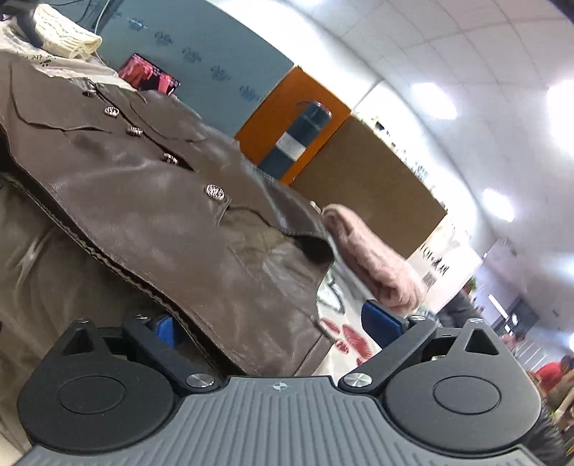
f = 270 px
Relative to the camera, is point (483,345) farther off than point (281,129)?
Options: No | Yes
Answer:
No
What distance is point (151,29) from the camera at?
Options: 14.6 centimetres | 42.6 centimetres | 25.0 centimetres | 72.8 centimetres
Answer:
42.6 centimetres
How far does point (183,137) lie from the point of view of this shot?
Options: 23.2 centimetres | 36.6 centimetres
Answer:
36.6 centimetres
